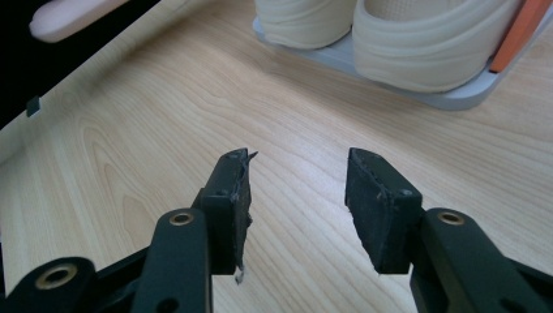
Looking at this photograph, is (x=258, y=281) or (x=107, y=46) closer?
(x=258, y=281)

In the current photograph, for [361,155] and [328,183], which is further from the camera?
[328,183]

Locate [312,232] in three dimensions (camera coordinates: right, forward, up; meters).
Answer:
(0.023, 0.180, -0.049)

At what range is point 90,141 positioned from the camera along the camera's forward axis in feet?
1.063

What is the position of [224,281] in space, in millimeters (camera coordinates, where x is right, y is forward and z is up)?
(-33, 182, -81)

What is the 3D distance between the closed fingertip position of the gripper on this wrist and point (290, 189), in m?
0.091

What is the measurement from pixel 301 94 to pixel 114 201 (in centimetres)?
19.6

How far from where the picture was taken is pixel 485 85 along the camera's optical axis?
0.582 feet

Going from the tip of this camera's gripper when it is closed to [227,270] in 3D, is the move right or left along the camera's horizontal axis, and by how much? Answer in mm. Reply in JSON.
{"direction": "left", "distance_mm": 22}

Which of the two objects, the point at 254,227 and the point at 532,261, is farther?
the point at 254,227

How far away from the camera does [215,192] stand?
0.241ft

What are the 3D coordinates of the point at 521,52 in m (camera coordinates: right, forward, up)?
(0.162, 0.186, 0.068)

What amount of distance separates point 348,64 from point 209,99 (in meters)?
0.141

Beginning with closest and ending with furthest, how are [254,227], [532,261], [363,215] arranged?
[363,215], [532,261], [254,227]

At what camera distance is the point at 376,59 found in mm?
179

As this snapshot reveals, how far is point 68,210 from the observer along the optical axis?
0.274 metres

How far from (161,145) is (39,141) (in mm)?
215

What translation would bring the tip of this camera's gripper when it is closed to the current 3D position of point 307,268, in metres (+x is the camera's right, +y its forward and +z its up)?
(0.010, 0.057, -0.060)

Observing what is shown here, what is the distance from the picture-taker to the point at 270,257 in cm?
18.0

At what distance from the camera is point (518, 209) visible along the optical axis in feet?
0.485

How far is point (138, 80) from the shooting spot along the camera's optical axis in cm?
36.1

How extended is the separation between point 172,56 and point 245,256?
28.6 centimetres

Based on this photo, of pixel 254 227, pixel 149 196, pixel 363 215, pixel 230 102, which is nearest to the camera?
pixel 363 215

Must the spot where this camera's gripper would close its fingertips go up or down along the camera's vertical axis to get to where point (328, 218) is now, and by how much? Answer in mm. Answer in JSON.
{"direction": "down", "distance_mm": 33}

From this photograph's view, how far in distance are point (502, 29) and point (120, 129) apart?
345mm

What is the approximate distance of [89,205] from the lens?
0.267m

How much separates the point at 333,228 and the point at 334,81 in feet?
0.422
